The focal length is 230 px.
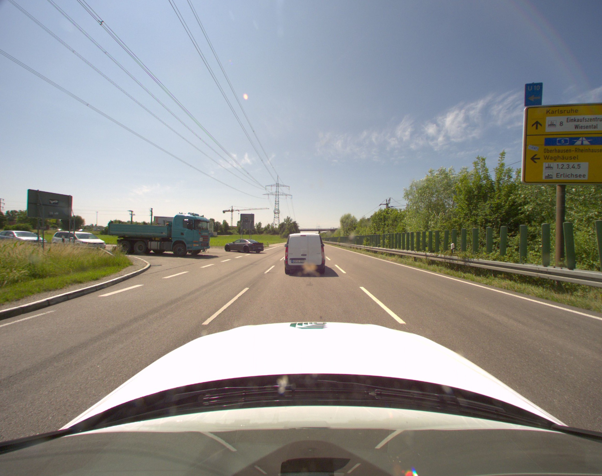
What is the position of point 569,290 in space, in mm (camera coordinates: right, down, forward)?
(7147, 1445, 6093)

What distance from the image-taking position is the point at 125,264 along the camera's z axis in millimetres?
11501

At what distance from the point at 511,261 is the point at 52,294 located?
13469mm

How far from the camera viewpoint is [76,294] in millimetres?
6138

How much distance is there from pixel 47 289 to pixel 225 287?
4560mm

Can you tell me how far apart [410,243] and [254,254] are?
13.8 metres

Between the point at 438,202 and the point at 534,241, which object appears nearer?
the point at 534,241

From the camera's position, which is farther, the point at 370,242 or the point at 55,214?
the point at 370,242

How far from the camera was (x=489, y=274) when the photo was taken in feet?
27.2

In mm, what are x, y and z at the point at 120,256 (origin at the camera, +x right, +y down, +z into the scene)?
(-9421, 996, 11505)

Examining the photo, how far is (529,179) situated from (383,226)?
1909cm

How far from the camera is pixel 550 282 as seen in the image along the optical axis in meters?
6.18

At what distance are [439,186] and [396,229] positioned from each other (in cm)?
583

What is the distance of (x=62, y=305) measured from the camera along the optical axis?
214 inches

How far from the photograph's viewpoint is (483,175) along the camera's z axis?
12755mm

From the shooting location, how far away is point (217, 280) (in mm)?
8181

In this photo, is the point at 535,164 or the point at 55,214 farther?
the point at 55,214

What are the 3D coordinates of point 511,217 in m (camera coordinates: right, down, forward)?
(9.98, -0.90, 10.89)

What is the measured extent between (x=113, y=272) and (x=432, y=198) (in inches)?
896

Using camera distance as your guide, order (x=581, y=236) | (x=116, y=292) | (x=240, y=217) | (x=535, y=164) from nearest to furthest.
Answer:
(x=116, y=292) < (x=535, y=164) < (x=581, y=236) < (x=240, y=217)

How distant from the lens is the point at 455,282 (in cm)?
759

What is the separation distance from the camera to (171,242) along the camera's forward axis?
1847 centimetres

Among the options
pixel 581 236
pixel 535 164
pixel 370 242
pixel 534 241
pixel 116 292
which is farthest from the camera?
pixel 370 242
